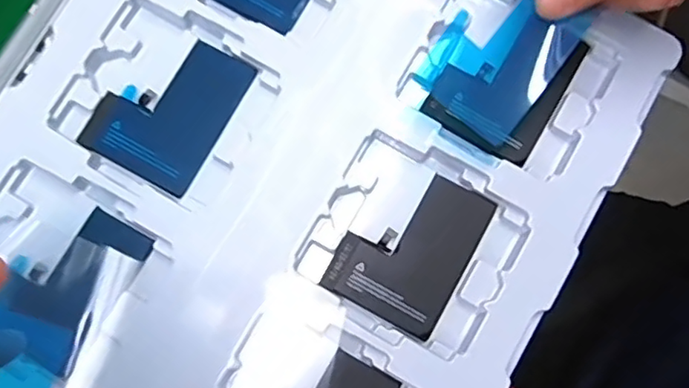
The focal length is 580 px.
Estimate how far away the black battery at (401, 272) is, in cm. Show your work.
Opposite edges: (447, 179), (371, 314)
Actual span ≈ 7.6 cm
Apparent span = √((447 - 371)² + (314 - 179)²) = 155 px
Distance = focal length · actual span / apparent span = 580 · 7.6 / 155 = 28.4 cm
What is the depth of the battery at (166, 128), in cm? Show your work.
Opposite edges: (206, 43), (129, 172)
Actual span ≈ 7.6 cm
Apparent span = √((206 - 129)² + (172 - 43)²) = 150 px
Distance = focal length · actual span / apparent span = 580 · 7.6 / 150 = 29.4 cm
